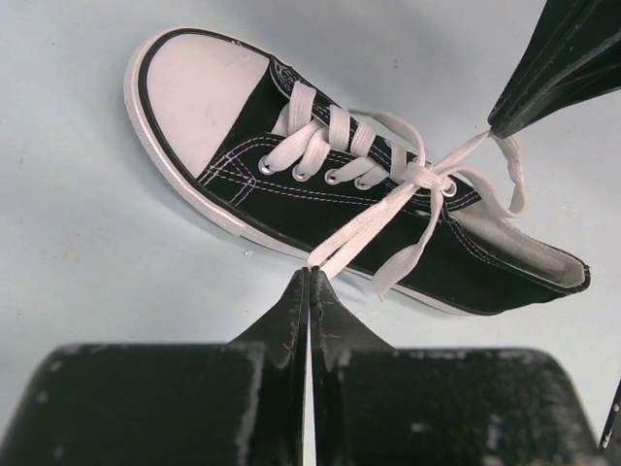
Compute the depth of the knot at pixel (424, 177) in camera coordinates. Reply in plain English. From where the picture was taken, the knot at pixel (424, 177) is about 158 mm away.
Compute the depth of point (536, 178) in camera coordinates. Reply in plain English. From where the picture was taken, point (536, 178) is about 282 mm away.
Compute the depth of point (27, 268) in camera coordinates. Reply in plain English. From where the picture was taken, point (27, 268) is about 187 mm away.
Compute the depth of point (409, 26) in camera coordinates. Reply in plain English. From where the picture was taken, point (409, 26) is about 254 mm away.
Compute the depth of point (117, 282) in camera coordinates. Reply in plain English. From where the picture was taken, point (117, 282) is about 199 mm away.
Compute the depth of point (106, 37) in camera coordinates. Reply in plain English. From where the picture was taken, point (106, 37) is about 201 mm away.
